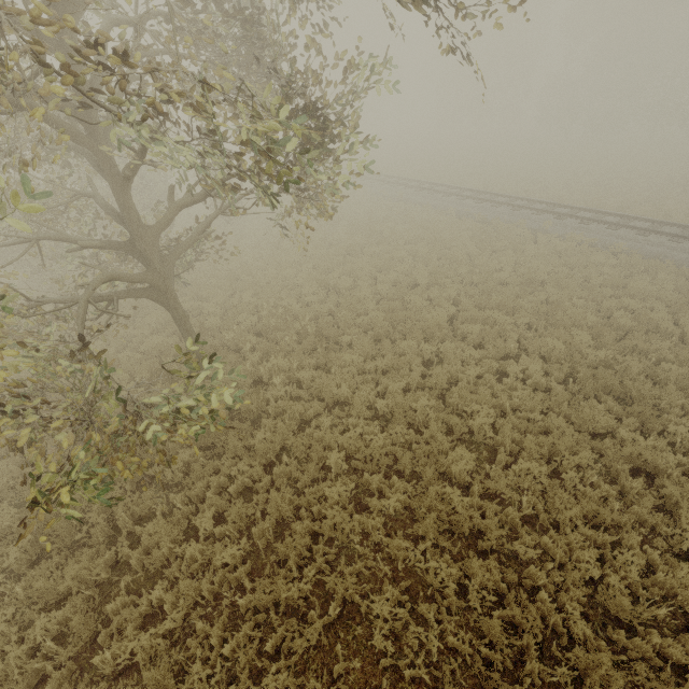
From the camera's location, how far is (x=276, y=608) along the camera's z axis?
5547 millimetres

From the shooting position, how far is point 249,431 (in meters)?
8.48

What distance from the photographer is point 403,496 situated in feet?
21.8

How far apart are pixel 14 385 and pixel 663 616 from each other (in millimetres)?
9611

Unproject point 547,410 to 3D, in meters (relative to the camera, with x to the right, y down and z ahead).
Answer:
(4.69, 1.53, 7.96)

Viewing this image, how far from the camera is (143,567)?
6148mm

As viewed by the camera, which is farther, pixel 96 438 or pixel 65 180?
pixel 65 180

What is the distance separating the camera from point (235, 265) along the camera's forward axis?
1599 centimetres

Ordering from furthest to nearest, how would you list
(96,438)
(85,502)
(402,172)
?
(402,172)
(85,502)
(96,438)

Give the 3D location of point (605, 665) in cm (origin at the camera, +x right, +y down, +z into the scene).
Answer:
(328, 404, 433)

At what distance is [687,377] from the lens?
8.82m

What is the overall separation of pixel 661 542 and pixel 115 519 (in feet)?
33.0

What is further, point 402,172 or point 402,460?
point 402,172

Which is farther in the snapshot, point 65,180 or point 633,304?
point 633,304

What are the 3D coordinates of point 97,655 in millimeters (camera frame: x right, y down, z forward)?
(-3732, 4691, 5203)

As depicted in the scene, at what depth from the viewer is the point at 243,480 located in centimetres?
719

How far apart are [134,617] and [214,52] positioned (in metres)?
12.1

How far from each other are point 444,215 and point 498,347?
40.2ft

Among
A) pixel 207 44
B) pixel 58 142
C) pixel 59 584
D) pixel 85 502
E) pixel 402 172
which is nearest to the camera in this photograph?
pixel 58 142

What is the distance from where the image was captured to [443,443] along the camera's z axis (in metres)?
7.65

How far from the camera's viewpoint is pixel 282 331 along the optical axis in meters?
11.5
